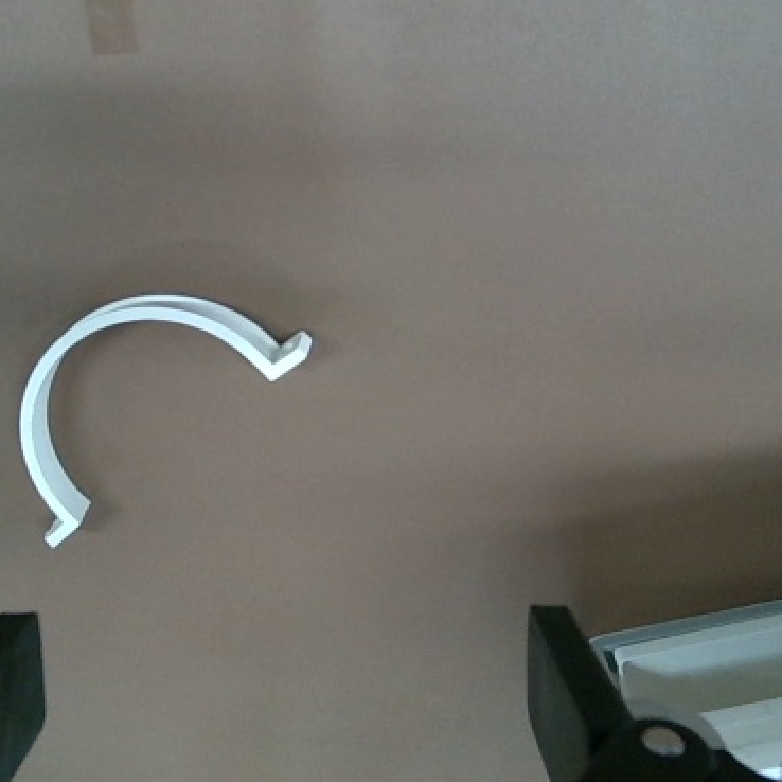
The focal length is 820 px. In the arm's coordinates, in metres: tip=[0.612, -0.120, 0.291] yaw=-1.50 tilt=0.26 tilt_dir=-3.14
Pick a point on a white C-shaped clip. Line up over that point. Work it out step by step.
White C-shaped clip: at (47, 374)
Where the gripper would land: (330, 241)
Gap right in the image ≈ -0.159 m
Gap up in the image ≈ -0.069 m
Image right, in the arm's axes = (cos(yaw), sin(yaw)) = (cos(-1.50), sin(-1.50)) = (0.071, -0.997)
Image up, in the arm's axes = (-sin(yaw), cos(yaw)) = (0.997, 0.071)
Move = gap right · image right + gap up · image up = -0.159 · (0.071, -0.997) + (-0.069) · (0.997, 0.071) = (-0.080, 0.154) m
New position = tip + move = (0.612, -0.120) + (-0.080, 0.154) = (0.532, 0.034) m
Distance to move = √((-0.080)² + 0.154²) = 0.174 m
Lined up before moving (within 0.02 m)? 0.174 ≥ 0.02, so no
